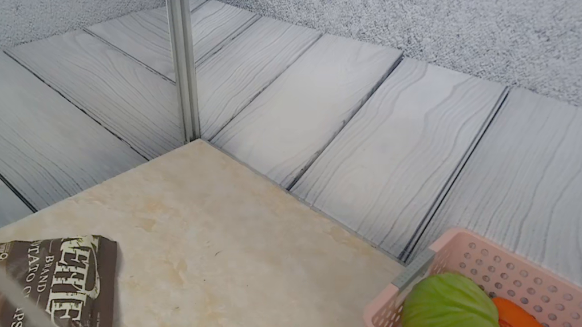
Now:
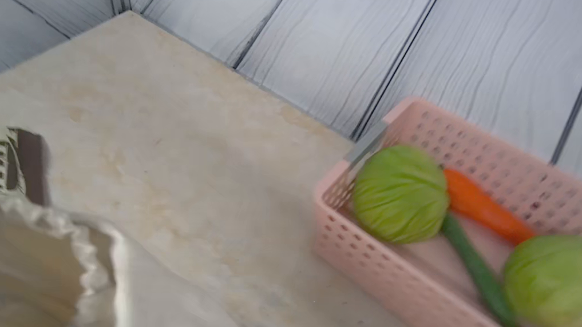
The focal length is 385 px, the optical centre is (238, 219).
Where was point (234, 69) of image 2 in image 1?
[287, 191]
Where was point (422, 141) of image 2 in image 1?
[471, 269]
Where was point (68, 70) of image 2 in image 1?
[145, 187]
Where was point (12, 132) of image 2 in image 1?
[95, 239]
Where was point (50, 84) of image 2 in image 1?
[128, 198]
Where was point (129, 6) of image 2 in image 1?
[199, 135]
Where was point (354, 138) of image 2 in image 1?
[402, 260]
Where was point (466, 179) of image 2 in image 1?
[519, 310]
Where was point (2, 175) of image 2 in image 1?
[83, 277]
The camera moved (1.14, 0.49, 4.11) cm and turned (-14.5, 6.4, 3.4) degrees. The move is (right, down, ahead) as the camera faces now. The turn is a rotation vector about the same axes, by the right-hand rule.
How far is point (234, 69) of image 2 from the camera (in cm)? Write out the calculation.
Match in image 1: (287, 191)
Lens distortion: small, but non-square pixels can throw off triangulation
Estimated depth ~ 59.5 cm
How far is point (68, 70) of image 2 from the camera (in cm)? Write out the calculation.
Match in image 1: (145, 187)
Lens distortion: small, but non-square pixels can throw off triangulation
Estimated depth ~ 58.2 cm
